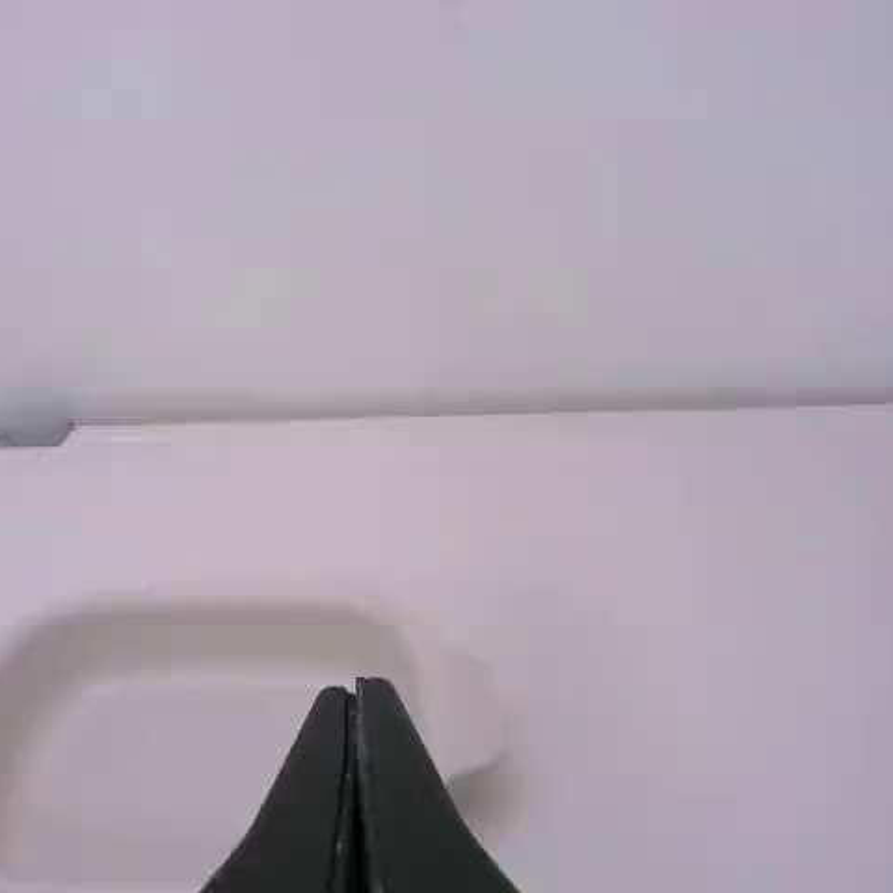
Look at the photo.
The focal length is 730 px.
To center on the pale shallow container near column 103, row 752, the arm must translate left.
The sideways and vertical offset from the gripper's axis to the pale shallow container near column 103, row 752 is 11.1 centimetres left and 18.4 centimetres down.
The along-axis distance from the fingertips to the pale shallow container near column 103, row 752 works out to 15.9 centimetres.
